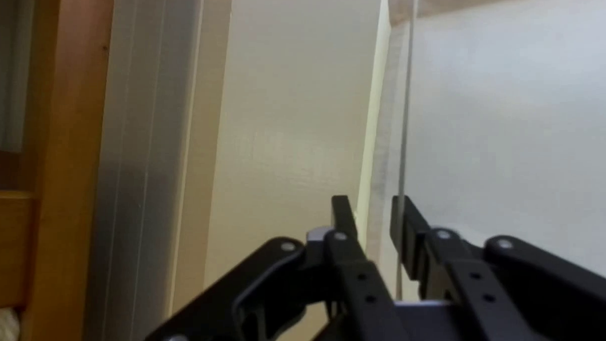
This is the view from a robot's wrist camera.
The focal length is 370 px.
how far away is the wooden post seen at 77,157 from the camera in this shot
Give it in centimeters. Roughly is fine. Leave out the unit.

31

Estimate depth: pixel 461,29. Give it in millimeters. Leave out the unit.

171

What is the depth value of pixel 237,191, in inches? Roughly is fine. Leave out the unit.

11

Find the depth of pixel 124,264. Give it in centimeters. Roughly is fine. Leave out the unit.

45

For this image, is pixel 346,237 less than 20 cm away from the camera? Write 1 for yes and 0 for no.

1

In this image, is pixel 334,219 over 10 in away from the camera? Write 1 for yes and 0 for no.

0

